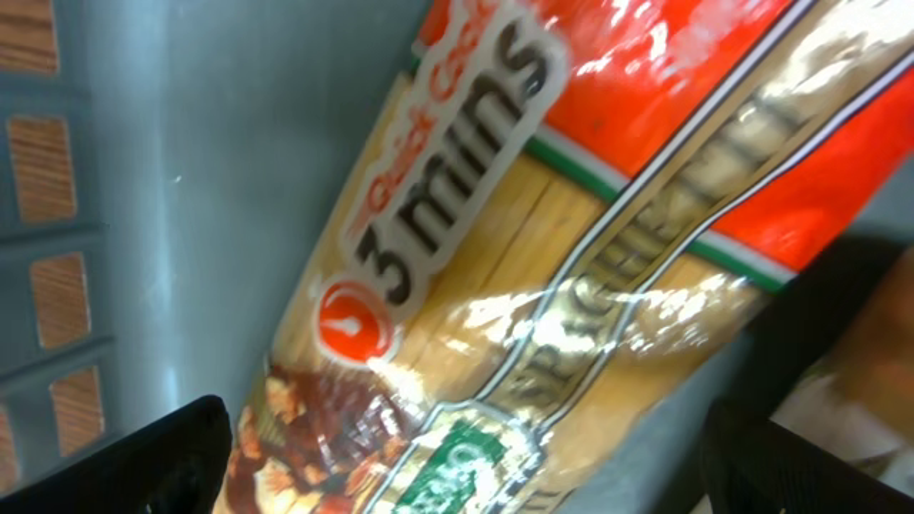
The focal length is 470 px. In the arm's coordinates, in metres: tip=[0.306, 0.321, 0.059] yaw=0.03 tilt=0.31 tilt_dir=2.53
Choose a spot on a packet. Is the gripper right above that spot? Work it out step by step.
Packet: at (630, 150)
Where the gripper would land: (454, 421)
Offset right in the picture ≈ 0.029 m
Offset up in the picture ≈ 0.055 m
Picture right, in the arm's axes = (cos(yaw), sin(yaw)) = (cos(0.03), sin(0.03)) = (1.000, 0.030)
Picture up, in the arm's axes = (-sin(yaw), cos(yaw)) = (-0.030, 1.000)
Move = offset right × picture right + offset up × picture up = 0.029 × (1.000, 0.030) + 0.055 × (-0.030, 1.000) = (0.027, 0.056) m
New position = tip + move = (0.306, 0.321) + (0.027, 0.056) = (0.333, 0.377) m
Distance to move = √(0.027² + 0.056²) = 0.062 m
Lined up (within 0.02 m)? 0.062 ≥ 0.02, so no
